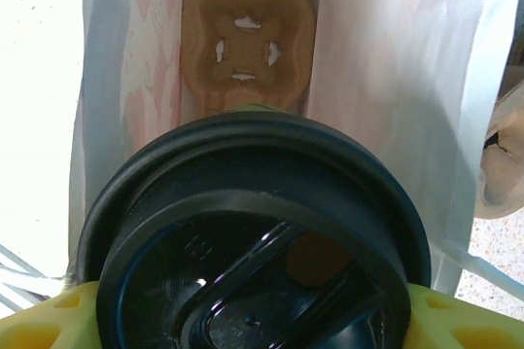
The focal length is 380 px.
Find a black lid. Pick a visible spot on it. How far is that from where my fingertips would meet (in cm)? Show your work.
Where the fingertips would meet: at (254, 305), depth: about 9.3 cm
Black lid: at (211, 235), depth: about 7.7 cm
Ahead = object depth - fingertip depth = 7.7 - 9.3 = -1.6 cm
Right of the fingertips: about -0.9 cm
Down from the fingertips: about -2.0 cm
Distance = sqrt(ahead^2 + right^2 + down^2) = sqrt((-1.6)^2 + (-0.9)^2 + (-2.0)^2) = 2.7 cm
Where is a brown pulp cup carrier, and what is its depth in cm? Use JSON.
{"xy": [248, 21], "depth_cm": 33.7}
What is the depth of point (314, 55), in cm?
30.8
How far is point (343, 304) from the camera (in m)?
0.079
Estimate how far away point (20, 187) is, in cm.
35.4
